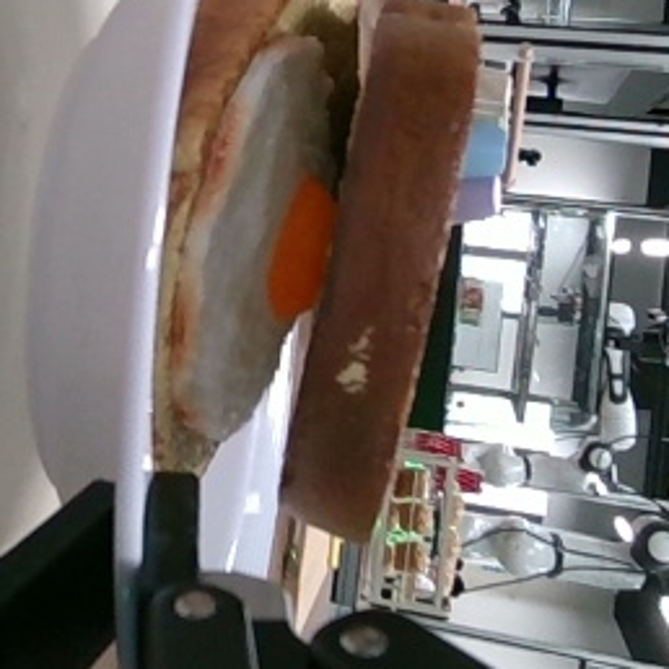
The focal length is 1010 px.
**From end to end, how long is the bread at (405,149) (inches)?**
3.5 inches

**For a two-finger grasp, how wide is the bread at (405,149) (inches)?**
0.6 inches

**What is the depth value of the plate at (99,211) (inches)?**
6.4 inches

